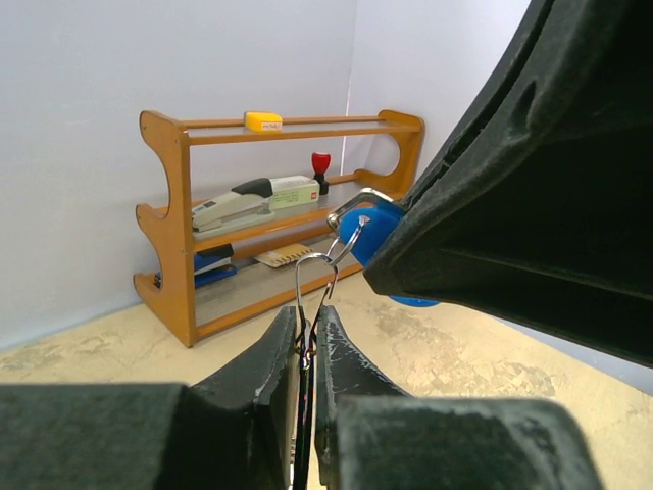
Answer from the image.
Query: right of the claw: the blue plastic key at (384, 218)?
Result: yes
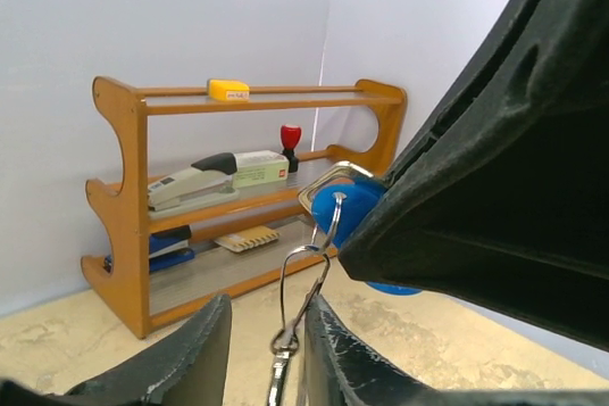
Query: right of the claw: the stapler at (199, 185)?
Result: no
